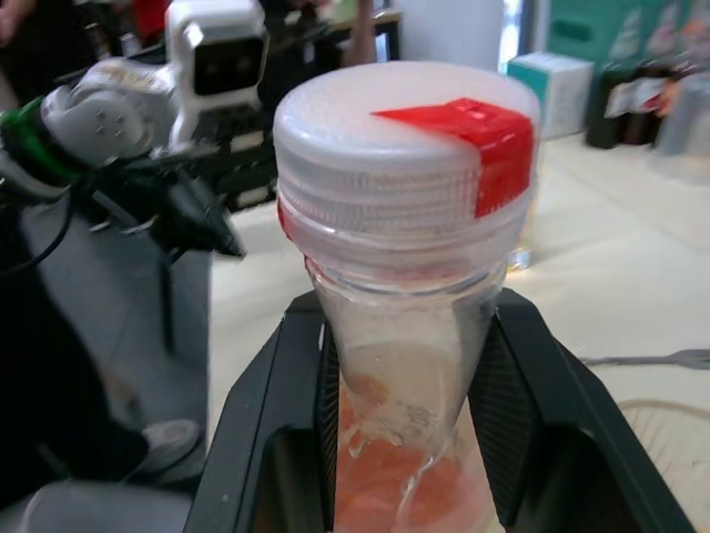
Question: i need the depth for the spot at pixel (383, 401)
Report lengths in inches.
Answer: 3.2 inches.

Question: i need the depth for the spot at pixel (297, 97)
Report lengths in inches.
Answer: 2.7 inches.

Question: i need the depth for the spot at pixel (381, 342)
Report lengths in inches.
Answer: 2.7 inches.

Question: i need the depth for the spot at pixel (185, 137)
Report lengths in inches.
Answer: 9.1 inches.

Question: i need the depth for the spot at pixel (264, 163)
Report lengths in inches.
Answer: 9.6 inches.

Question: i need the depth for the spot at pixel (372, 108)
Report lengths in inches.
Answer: 2.5 inches.

